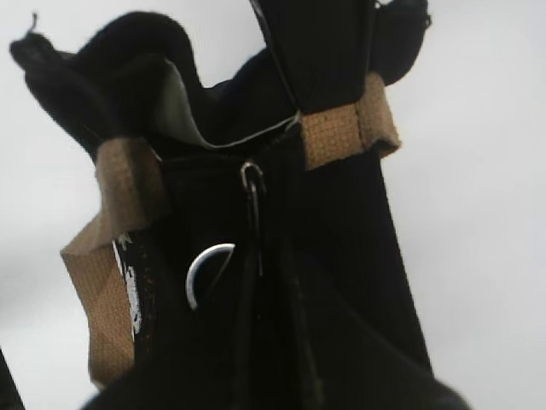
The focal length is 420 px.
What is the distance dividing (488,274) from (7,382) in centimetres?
38.2

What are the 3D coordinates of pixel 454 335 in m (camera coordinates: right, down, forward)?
(0.152, 0.123, 0.357)

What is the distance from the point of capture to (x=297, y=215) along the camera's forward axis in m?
0.117

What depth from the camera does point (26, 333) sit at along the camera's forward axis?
0.292 meters

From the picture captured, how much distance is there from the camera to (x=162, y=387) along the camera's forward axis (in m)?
0.059

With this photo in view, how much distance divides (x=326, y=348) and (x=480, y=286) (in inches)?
13.65

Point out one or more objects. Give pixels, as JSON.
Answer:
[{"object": "zipper", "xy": [252, 206]}]

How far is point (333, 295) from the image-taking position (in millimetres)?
89

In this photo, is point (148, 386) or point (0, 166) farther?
point (0, 166)

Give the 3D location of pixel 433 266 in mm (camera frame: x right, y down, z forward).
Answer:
(136, 65, 360)

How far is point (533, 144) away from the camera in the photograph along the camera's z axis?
1.280ft

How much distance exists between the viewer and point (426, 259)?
0.359 m

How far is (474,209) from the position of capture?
373 mm

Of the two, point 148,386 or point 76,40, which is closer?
point 148,386

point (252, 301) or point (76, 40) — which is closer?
point (252, 301)

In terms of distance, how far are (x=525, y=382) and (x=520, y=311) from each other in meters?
0.060

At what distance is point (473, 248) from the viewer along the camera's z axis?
36.9 centimetres

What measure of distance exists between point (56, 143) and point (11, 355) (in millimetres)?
150
